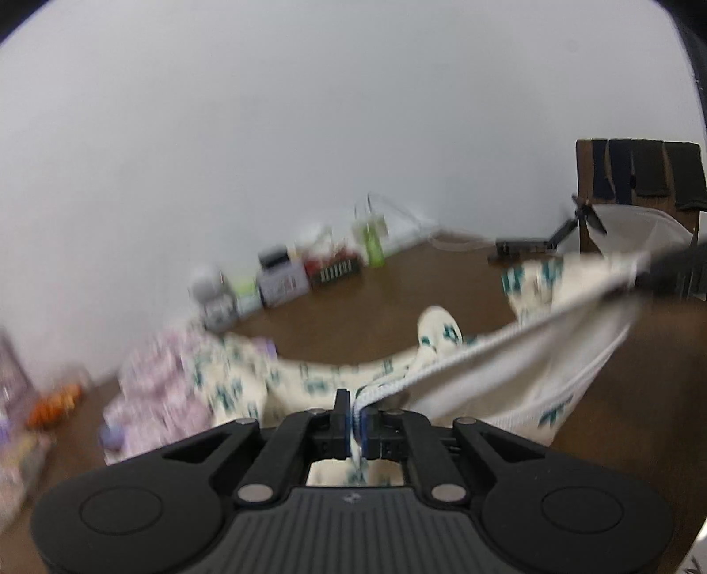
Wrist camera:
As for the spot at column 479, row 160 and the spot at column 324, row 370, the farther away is the spot at column 479, row 160.
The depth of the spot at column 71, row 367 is 591 mm.
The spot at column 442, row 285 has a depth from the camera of 495 mm.
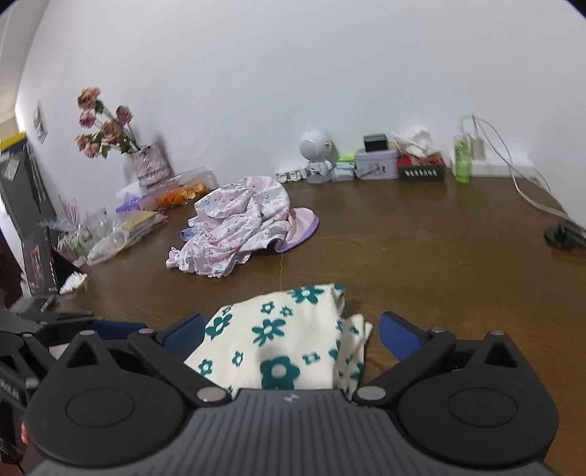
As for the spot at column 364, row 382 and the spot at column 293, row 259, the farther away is the spot at column 293, row 259.
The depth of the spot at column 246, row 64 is 638 mm.
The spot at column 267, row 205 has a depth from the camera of 508 mm.
